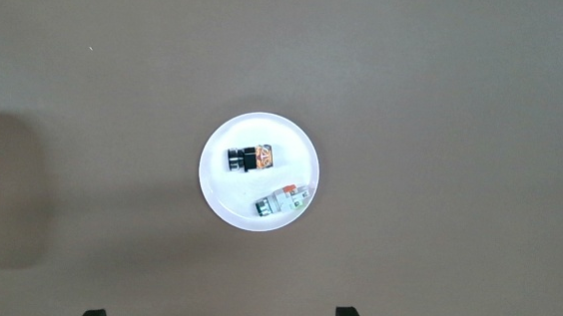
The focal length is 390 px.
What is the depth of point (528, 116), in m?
0.594
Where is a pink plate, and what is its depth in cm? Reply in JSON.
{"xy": [226, 204], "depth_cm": 61.4}
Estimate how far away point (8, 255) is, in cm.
63.5
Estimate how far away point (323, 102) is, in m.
0.596
